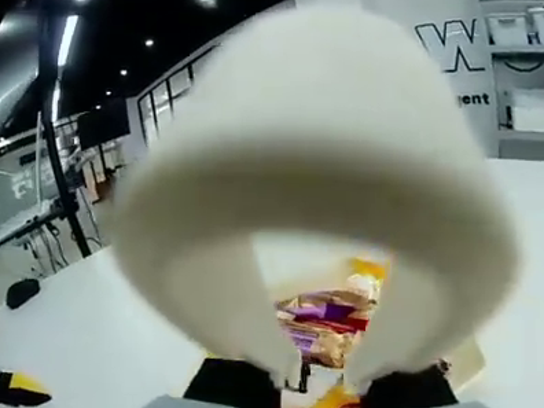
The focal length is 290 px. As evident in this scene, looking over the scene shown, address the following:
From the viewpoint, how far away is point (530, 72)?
4.433ft

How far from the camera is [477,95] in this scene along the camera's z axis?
1746 millimetres

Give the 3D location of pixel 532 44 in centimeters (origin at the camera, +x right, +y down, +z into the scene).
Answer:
(141.7, -92.9, 93.4)

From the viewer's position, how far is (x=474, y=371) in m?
0.12

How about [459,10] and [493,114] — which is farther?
[459,10]

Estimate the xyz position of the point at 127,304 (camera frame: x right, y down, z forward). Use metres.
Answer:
(-0.213, 0.141, 0.363)

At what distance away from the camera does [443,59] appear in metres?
1.84

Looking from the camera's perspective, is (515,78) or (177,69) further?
(177,69)

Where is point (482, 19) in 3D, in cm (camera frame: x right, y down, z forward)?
(119.2, -111.7, 110.6)

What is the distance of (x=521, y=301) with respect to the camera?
0.621 feet

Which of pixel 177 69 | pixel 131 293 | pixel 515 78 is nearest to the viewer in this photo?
pixel 131 293

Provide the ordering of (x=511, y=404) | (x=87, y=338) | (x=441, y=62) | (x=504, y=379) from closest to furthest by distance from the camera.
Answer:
(x=511, y=404)
(x=504, y=379)
(x=87, y=338)
(x=441, y=62)

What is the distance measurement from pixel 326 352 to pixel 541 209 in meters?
0.44

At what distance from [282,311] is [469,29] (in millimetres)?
2505

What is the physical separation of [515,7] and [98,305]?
2723mm

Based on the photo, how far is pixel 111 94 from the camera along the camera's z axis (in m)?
4.89

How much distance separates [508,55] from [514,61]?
29.9 cm

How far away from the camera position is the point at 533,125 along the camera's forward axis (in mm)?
1197

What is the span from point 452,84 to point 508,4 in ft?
2.92

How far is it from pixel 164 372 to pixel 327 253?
0.26m

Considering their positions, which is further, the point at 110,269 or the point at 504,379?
the point at 110,269

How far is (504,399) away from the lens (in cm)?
11.4

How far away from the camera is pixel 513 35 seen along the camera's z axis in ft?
3.51
